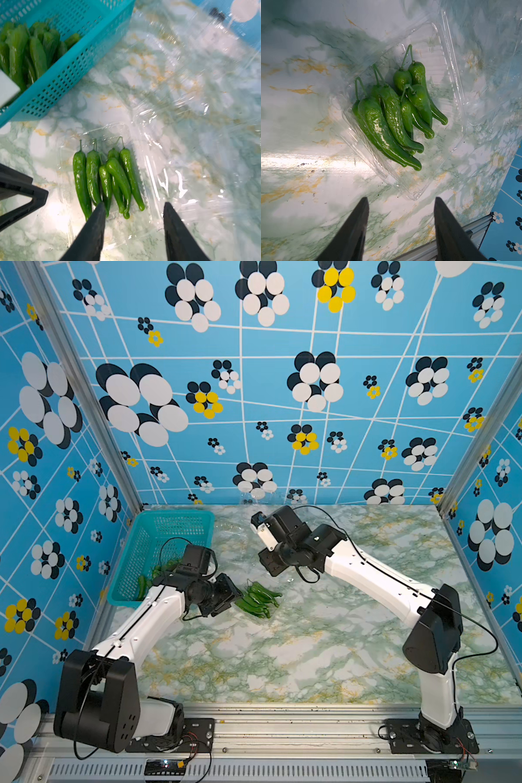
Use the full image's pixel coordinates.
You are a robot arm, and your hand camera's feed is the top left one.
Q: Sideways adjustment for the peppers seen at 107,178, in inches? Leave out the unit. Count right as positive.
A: -1.5
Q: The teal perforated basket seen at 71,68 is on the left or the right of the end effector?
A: left
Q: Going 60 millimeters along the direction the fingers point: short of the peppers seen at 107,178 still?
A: yes
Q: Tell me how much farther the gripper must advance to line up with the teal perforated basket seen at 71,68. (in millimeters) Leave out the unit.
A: 204
